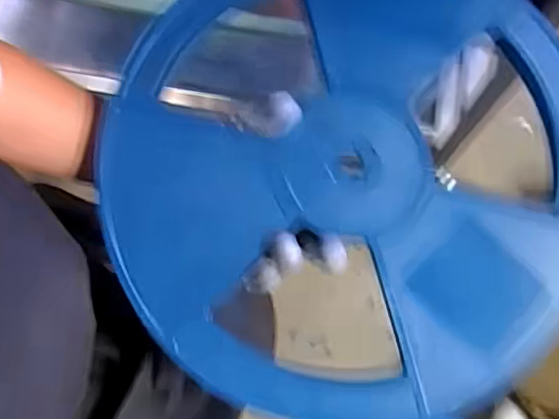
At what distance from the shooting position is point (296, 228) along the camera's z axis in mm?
394

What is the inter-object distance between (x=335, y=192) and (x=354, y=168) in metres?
0.020

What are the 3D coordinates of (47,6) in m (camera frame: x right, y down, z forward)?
(-0.487, -0.427, 1.266)

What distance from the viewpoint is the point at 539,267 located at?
1.260ft

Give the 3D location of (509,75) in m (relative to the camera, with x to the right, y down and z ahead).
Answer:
(0.300, -0.176, 0.771)

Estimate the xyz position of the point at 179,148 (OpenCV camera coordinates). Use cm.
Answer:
(-6.6, -4.1, 40.6)

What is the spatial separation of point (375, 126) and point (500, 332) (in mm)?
152

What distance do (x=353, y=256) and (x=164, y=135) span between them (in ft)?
2.984

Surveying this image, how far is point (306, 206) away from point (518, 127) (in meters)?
1.082

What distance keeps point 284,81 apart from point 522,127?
1.076 m

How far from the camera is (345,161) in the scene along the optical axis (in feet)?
1.287

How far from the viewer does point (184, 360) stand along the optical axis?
0.389 m

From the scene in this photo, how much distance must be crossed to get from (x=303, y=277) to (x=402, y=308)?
0.878 m

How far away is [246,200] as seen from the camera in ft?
1.310

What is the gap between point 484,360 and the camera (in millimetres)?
385

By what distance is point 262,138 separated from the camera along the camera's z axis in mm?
398

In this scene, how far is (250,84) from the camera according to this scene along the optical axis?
40.0cm

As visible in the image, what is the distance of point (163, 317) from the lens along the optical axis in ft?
1.287
